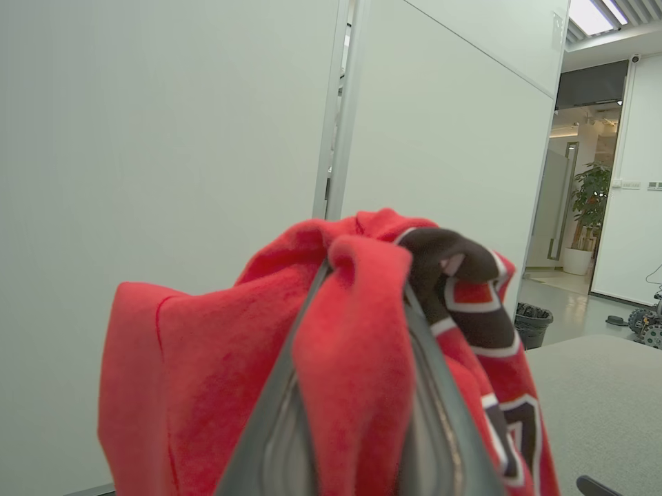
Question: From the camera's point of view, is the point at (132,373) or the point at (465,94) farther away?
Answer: the point at (465,94)

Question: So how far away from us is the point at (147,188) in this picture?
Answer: 61.4 centimetres

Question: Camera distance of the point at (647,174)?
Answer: 309.0 centimetres

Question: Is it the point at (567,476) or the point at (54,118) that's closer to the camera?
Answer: the point at (567,476)

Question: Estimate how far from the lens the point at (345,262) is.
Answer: 8.0 centimetres

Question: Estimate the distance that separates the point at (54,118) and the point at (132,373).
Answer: 61.3 centimetres

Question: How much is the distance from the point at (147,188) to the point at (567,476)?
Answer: 78.2 centimetres

